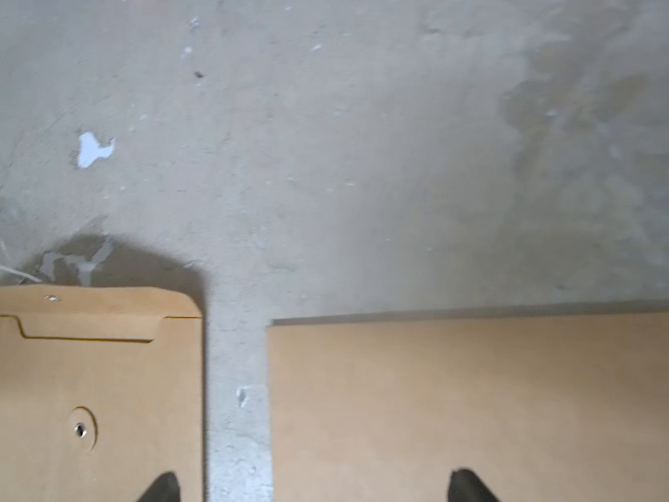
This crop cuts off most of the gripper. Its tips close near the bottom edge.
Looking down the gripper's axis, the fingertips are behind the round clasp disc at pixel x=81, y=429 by 0.118 metres.
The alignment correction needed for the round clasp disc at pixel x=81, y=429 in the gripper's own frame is 0.141 metres left and 0.110 metres down.
